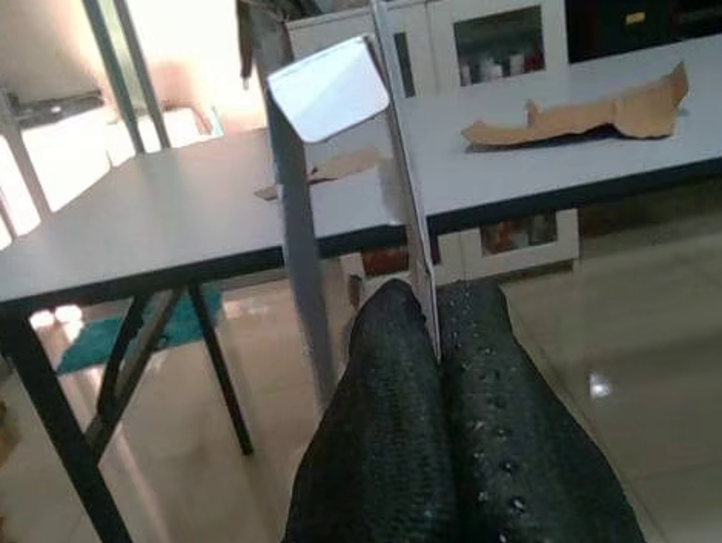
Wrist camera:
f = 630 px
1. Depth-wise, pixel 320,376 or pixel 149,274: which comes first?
pixel 320,376
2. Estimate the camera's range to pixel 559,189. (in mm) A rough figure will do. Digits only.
554
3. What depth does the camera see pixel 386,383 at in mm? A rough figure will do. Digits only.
68
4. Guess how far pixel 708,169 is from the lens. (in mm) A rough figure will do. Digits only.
555
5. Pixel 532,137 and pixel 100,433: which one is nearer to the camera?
pixel 532,137
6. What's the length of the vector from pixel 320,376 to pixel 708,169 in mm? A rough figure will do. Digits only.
554
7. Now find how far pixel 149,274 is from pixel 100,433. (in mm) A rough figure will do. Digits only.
313
